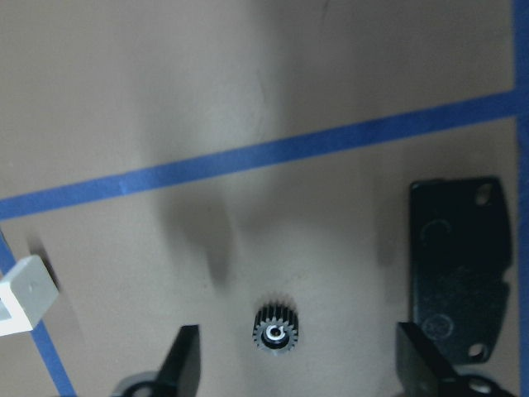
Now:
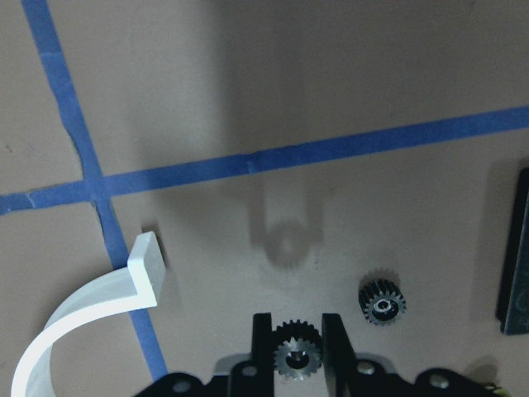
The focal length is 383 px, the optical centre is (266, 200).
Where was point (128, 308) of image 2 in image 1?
[5, 331]
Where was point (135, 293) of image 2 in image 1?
[9, 316]
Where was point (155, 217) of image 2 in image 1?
[41, 241]
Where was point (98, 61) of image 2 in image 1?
out of view
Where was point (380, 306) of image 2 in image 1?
[273, 333]
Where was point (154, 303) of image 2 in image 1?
[30, 327]
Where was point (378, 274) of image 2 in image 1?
[272, 298]
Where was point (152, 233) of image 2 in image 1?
[35, 257]
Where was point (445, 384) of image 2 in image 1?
on the gripper
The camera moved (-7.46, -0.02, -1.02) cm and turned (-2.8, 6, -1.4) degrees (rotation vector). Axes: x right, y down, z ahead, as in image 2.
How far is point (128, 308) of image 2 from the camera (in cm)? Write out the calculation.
Same point in image 1: (5, 331)
Lens distortion: small
Corrected for the turn = (5, 331) rotated by (2.8, -6, 1.4) degrees = (-57, 313)
Parallax in x = -57 − 128 = -185 px
Pixels from centre = -57 − 266 = -323 px
Depth = (focal length × move right − pixels from centre × move ahead) ÷ parallax = (383 × (-7.46) − (-323) × (-1.02)) ÷ (-185) = (-2857.18 − 329.46) ÷ (-185) = -3186.64 ÷ (-185) = 17.2 cm
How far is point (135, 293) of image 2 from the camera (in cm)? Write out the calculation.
Same point in image 1: (9, 316)
Lens distortion: small
Corrected for the turn = (9, 316) rotated by (2.8, -6, 1.4) degrees = (-52, 297)
Parallax in x = -52 − 135 = -187 px
Pixels from centre = -52 − 266 = -318 px
Depth = (focal length × move right − pixels from centre × move ahead) ÷ parallax = (383 × (-7.46) − (-318) × (-1.02)) ÷ (-187) = (-2857.18 − 324.36) ÷ (-187) = -3181.54 ÷ (-187) = 17.0 cm
